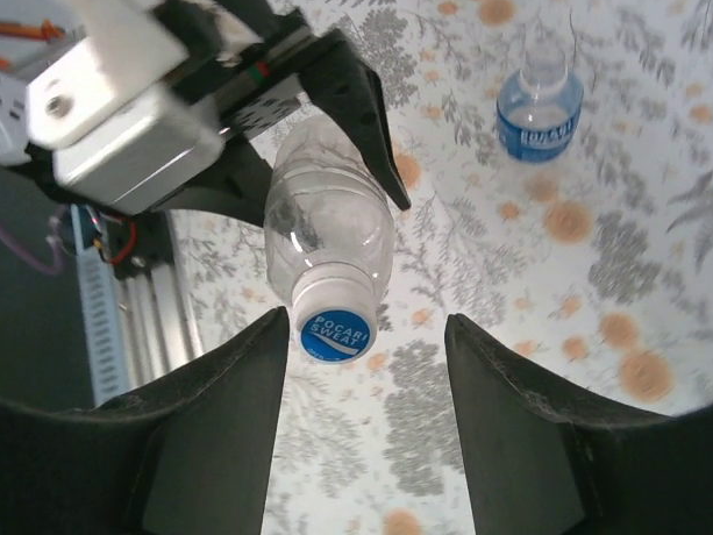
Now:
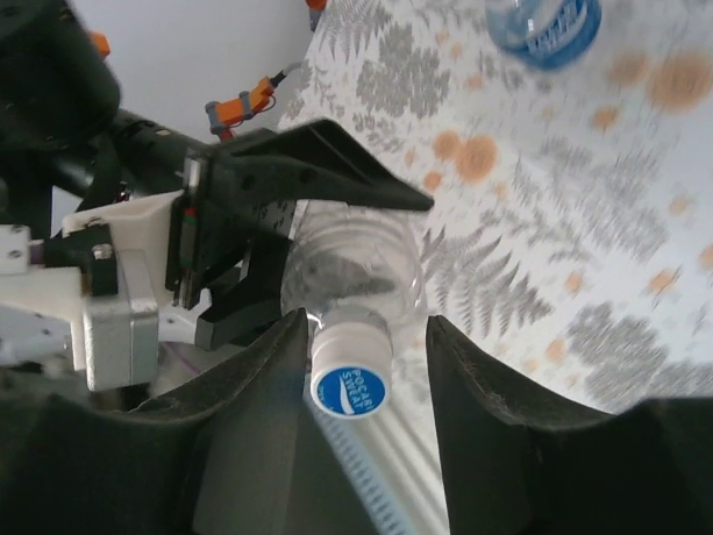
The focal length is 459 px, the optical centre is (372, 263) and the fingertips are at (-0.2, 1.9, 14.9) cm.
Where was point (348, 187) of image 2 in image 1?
[379, 149]
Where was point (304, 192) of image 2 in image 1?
[352, 129]
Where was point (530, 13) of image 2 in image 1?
[533, 108]
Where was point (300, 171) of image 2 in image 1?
[368, 110]
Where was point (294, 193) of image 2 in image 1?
[346, 124]
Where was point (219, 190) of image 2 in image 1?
[318, 75]
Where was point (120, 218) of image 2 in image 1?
[221, 25]
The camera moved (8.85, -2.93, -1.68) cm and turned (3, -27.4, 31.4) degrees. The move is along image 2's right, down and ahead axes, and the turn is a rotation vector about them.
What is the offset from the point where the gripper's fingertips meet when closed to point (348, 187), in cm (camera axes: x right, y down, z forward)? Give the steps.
Same point in image 1: (379, 149)
Lens distortion: small
Corrected for the turn = (379, 149) rotated by (-3, 27.4, -31.4) degrees = (541, 115)
Parallax in x = 541 − 348 = 193 px
Pixels from centre = 541 − 372 = 169 px
Depth = (focal length × move right − pixels from centre × move ahead) / parallax = (459 × 8.85 − 169 × (-1.68)) / 193 = (4062.15 − (-283.92)) / 193 = 4346.07 / 193 = 22.5 cm
Right of the camera = (x − centre x) × depth / focal length = (348 − 372) × 22.5 / 459 = -1.2 cm
Down from the camera = (y − centre y) × depth / focal length = (187 − 263) × 22.5 / 459 = -3.7 cm
From the fingertips = (right, down, depth) − fingertips = (-1.2, -3.7, 22.5) − (-0.2, 1.9, 14.9) = (-1.0, -5.6, 7.6) cm
Between the fingers? no
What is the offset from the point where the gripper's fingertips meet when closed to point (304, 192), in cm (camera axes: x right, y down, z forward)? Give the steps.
Same point in image 1: (352, 129)
Lens distortion: small
Corrected for the turn = (352, 129) rotated by (-3, 27.4, -31.4) degrees = (504, 117)
Parallax in x = 504 − 304 = 200 px
Pixels from centre = 504 − 372 = 132 px
Depth = (focal length × move right − pixels from centre × move ahead) / parallax = (459 × 8.85 − 132 × (-1.68)) / 200 = (4062.15 − (-221.76)) / 200 = 4283.91 / 200 = 21.4 cm
Right of the camera = (x − centre x) × depth / focal length = (304 − 372) × 21.4 / 459 = -3.2 cm
Down from the camera = (y − centre y) × depth / focal length = (192 − 263) × 21.4 / 459 = -3.3 cm
From the fingertips = (right, down, depth) − fingertips = (-3.2, -3.3, 21.4) − (-0.2, 1.9, 14.9) = (-3.0, -5.2, 6.5) cm
Between the fingers? no
